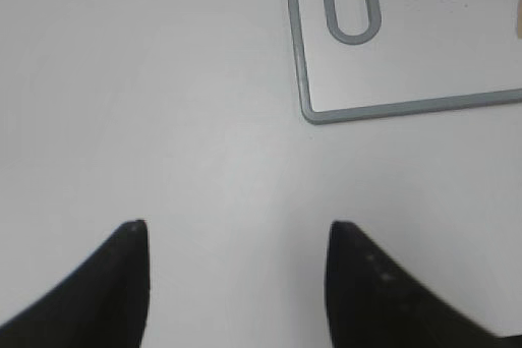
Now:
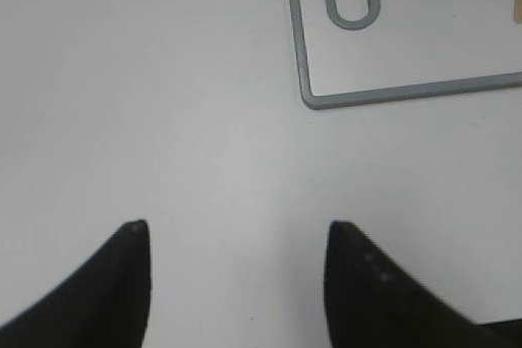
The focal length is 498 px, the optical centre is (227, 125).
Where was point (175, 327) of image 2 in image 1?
[176, 341]
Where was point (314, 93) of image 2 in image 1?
[314, 109]
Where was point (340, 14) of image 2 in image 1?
[340, 28]
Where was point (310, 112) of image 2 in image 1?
[310, 127]
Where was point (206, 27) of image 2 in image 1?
[205, 41]
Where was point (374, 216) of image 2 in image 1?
[374, 232]
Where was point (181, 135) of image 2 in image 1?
[181, 150]
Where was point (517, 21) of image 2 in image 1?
[519, 37]
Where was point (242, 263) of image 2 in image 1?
[242, 278]
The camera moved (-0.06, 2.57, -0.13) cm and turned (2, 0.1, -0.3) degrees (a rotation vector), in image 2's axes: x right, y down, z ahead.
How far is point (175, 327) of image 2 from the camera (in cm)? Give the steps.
Same point in image 1: (176, 341)
Lens distortion: small
Without the rotation = (176, 341) rotated by (-2, -0.1, 0.3) degrees = (173, 362)
Disparity in y = 362 - 327 = 35 px
Pixels from centre = 362 - 125 = 237 px
Depth = (focal length * move down - pixels from centre * move ahead) / disparity = (498 * 2.57 - 237 * (-0.13)) / 35 = (1279.86 - (-30.81)) / 35 = 1310.67 / 35 = 37.4 cm
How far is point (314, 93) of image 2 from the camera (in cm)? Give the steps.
Same point in image 1: (314, 109)
Lens distortion: small
Without the rotation = (314, 109) rotated by (-2, -0.1, 0.3) degrees = (313, 127)
Disparity in y = 127 - 93 = 34 px
Pixels from centre = 127 - 125 = 2 px
Depth = (focal length * move down - pixels from centre * move ahead) / disparity = (498 * 2.57 - 2 * (-0.13)) / 34 = (1279.86 - (-0.26)) / 34 = 1280.12 / 34 = 37.7 cm
